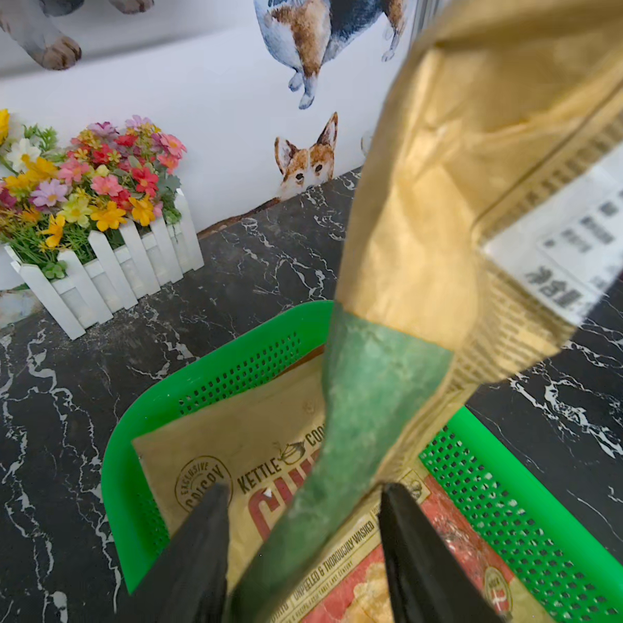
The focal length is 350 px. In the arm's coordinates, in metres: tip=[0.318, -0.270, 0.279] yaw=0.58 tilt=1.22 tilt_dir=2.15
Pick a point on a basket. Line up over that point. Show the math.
Basket: at (564, 565)
Spot straight below the gripper: (304, 592)
Offset right in the picture ≈ 0.180 m
Offset up in the picture ≈ 0.014 m
Picture right, in the arm's axes = (cos(yaw), sin(yaw)) = (cos(0.58), sin(0.58)) = (0.836, 0.548)
Picture up, in the arm's axes = (-sin(yaw), cos(yaw)) = (-0.548, 0.836)
Move = offset right × picture right + offset up × picture up = 0.180 × (0.836, 0.548) + 0.014 × (-0.548, 0.836) = (0.143, 0.110) m
New position = tip + move = (0.318, -0.270) + (0.143, 0.110) = (0.461, -0.160) m
Length of the move = √(0.143² + 0.110²) = 0.180 m
Lined up before moving (within 0.02 m)? 0.180 ≥ 0.02, so no
